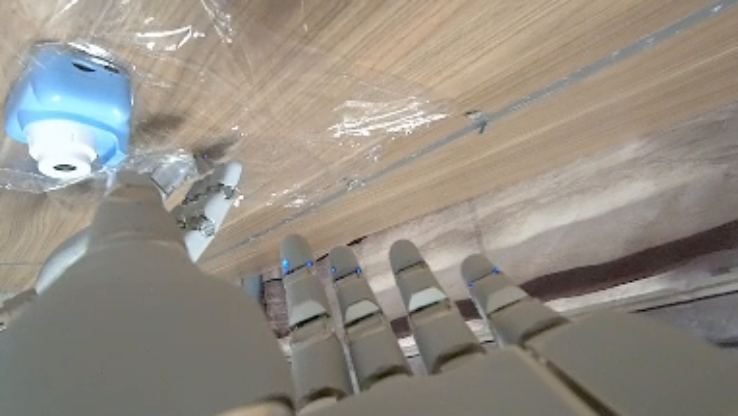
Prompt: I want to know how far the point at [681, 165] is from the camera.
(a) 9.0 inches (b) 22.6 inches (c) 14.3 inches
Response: (b) 22.6 inches

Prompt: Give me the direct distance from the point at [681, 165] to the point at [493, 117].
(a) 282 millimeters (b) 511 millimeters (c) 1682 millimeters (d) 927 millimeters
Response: (a) 282 millimeters

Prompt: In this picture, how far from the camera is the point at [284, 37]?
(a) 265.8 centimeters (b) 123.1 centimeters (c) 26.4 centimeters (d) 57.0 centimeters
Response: (c) 26.4 centimeters

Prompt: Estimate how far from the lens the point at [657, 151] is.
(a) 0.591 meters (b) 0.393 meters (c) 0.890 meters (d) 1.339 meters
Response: (a) 0.591 meters

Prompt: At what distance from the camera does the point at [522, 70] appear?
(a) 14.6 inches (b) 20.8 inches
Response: (a) 14.6 inches

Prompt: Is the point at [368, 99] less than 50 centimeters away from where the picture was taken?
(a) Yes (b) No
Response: (a) Yes

